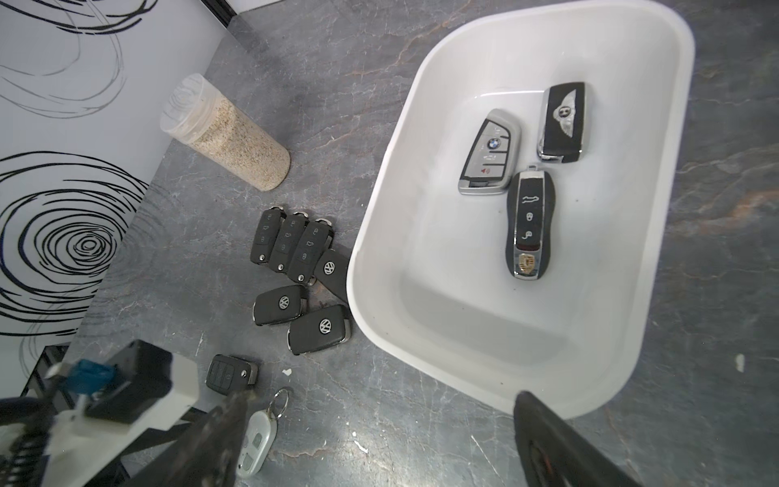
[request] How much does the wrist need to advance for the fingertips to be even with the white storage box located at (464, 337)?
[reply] 96 mm.
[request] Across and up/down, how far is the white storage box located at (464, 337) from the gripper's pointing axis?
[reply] 63 mm right, 68 mm down.
